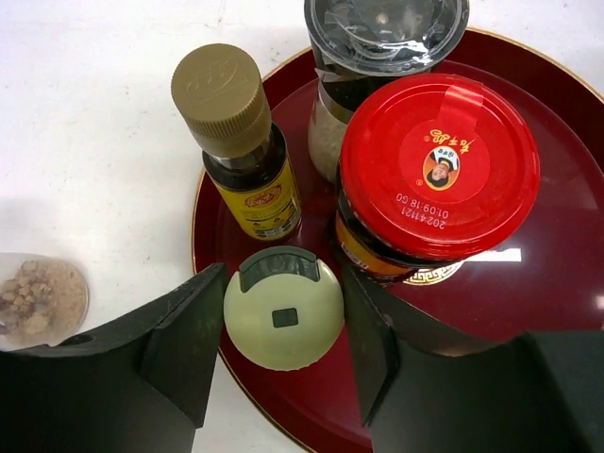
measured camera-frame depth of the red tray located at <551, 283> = 24.1cm
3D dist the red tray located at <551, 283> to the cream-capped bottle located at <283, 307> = 20.2cm
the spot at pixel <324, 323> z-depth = 13.7cm
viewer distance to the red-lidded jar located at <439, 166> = 12.0cm
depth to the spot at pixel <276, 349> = 13.6cm
